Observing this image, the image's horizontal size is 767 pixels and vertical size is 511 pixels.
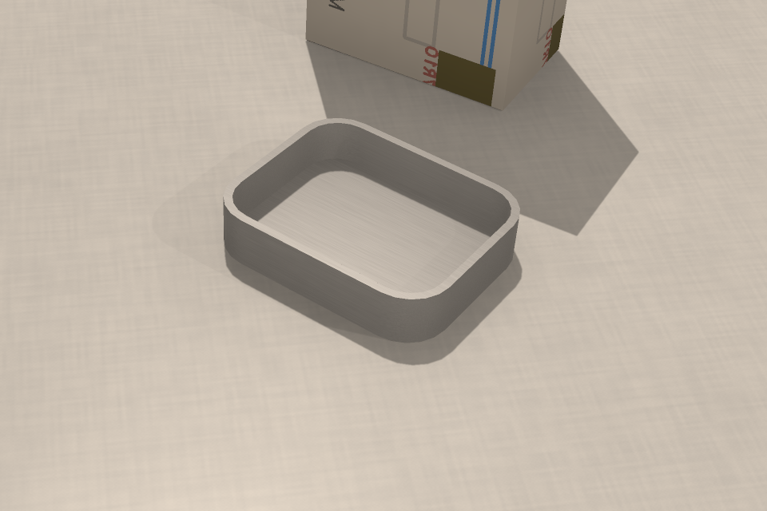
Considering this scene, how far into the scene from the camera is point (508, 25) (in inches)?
22.75

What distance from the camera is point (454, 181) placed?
0.540 meters

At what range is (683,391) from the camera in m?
0.486

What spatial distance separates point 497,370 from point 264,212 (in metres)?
0.111

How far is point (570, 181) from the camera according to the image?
0.570 meters

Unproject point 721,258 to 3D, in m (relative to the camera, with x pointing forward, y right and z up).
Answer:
(0.540, 0.125, -0.001)

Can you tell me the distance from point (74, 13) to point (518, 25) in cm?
19.9

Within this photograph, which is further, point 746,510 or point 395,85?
point 395,85

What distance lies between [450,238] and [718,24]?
0.694ft

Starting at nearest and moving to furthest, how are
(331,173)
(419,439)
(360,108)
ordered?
(419,439)
(331,173)
(360,108)

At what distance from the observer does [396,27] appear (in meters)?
0.606

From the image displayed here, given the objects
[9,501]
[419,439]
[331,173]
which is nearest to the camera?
[9,501]

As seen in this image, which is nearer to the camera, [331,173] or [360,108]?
[331,173]

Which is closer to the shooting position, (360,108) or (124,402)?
(124,402)

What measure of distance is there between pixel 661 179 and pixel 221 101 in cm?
18.0

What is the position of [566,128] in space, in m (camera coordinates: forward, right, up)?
(0.597, 0.075, 0.052)

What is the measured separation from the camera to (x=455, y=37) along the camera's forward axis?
594mm

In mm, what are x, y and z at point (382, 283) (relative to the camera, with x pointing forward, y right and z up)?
(513, 0, -10)

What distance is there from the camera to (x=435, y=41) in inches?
23.64

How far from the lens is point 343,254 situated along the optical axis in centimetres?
52.4

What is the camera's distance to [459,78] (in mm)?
605

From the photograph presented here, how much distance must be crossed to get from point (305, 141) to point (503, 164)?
81 millimetres

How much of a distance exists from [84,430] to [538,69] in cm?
27.0
